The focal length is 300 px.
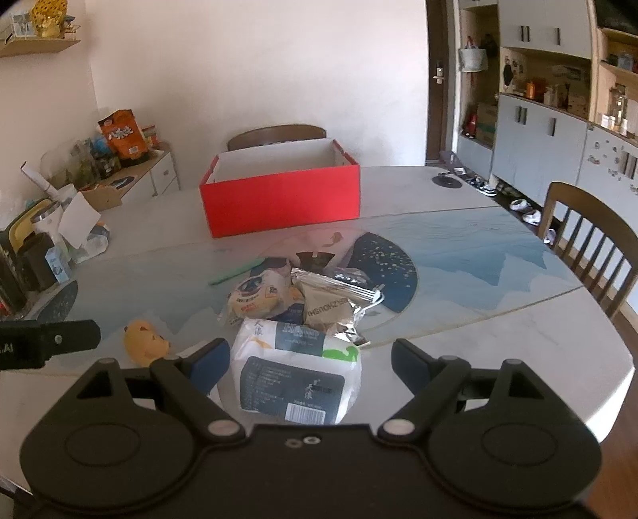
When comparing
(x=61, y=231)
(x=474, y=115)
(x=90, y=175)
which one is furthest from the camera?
(x=474, y=115)

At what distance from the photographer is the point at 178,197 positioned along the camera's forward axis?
724 millimetres

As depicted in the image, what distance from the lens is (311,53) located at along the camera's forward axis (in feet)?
3.48

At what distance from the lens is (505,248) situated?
1.476 ft

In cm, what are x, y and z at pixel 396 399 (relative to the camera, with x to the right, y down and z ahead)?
(8.2, 12.3, 26.4)

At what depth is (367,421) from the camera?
0.25 m

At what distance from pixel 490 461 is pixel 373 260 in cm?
41.1

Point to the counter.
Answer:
(499, 327)

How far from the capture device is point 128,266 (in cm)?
48.3

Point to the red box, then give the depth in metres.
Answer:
(279, 192), 0.488 metres

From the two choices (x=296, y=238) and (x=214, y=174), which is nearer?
(x=296, y=238)

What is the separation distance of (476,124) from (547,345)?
2.91 m

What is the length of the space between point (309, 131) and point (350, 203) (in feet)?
2.93

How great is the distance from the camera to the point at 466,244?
46.6 cm

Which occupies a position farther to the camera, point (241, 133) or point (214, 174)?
point (241, 133)

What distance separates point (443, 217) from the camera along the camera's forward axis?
54.5 centimetres

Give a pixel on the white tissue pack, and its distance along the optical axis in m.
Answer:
(295, 375), 0.244 m

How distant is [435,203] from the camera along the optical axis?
59.0 cm

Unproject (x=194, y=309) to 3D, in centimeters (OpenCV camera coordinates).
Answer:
(-16.3, 4.9, 38.4)

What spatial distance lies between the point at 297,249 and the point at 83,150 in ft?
3.54
